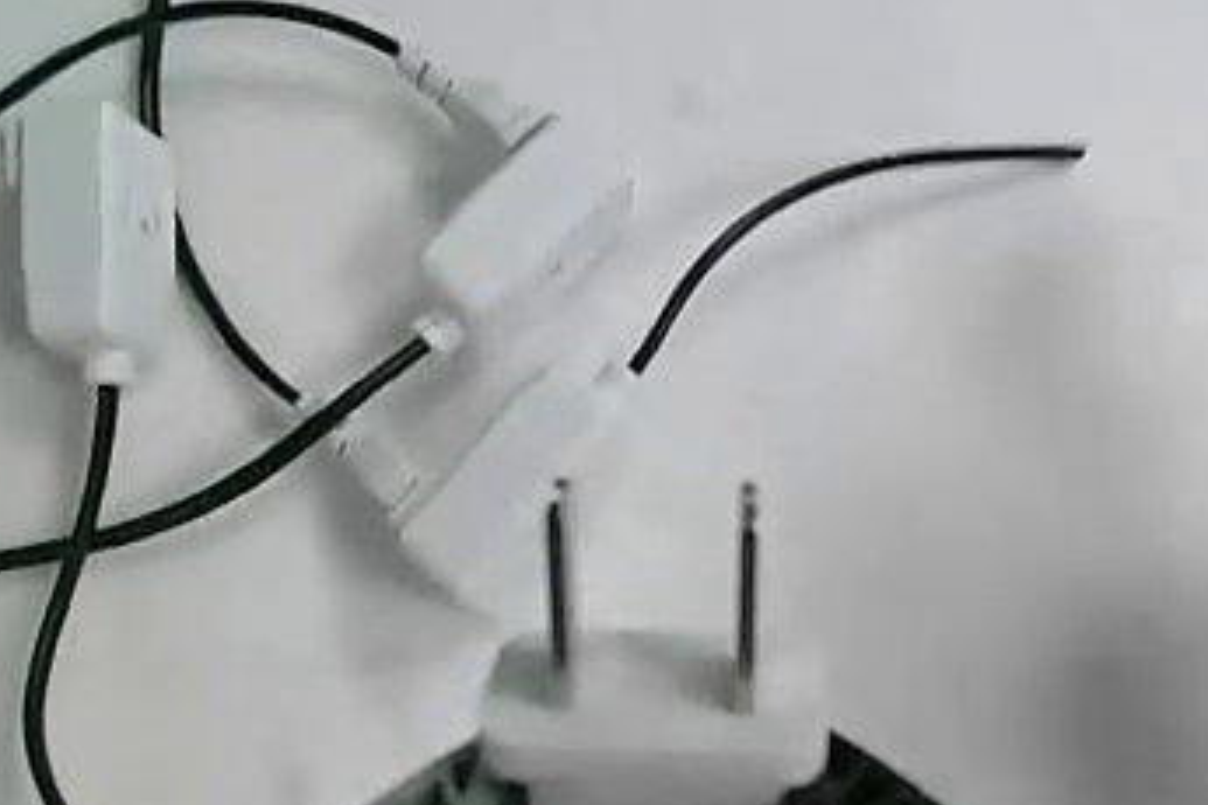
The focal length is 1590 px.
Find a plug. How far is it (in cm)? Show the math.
Position in the image: (92, 162)
Edges: (96, 106), (96, 383)
Apparent size = 383 - 106 = 277 px
Actual size ≈ 5.6 cm
Distance = focal length × actual size / apparent size = 1590 × 5.6 / 277 = 32.1 cm
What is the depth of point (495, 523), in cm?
32.0
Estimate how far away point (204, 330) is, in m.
0.34
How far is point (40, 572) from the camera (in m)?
0.32
